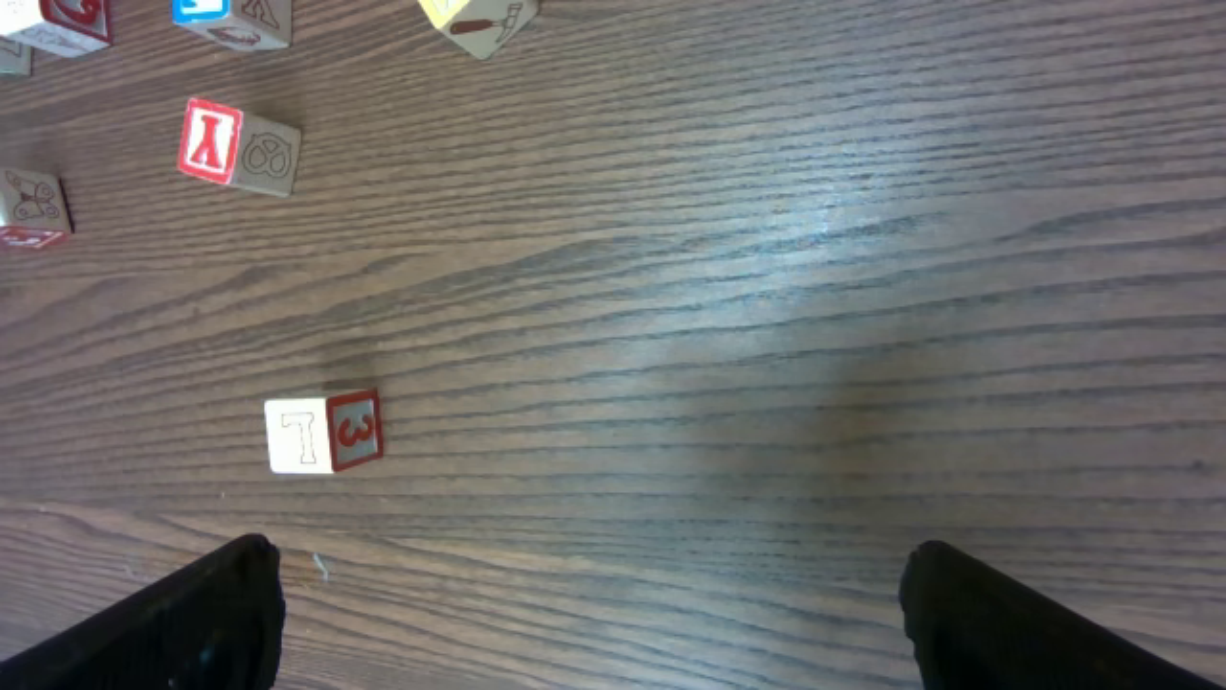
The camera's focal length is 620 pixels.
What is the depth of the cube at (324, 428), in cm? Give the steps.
Real size ~ 2.9 cm
Edges: (321, 396), (329, 473)
Apparent size = sqrt((329 - 321)**2 + (473 - 396)**2) = 77 px
Depth = focal length * real size / apparent size = 620 * 2.9 / 77 = 23.4 cm
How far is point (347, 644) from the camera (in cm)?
27.7
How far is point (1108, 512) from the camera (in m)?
0.181
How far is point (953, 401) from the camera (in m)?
0.192
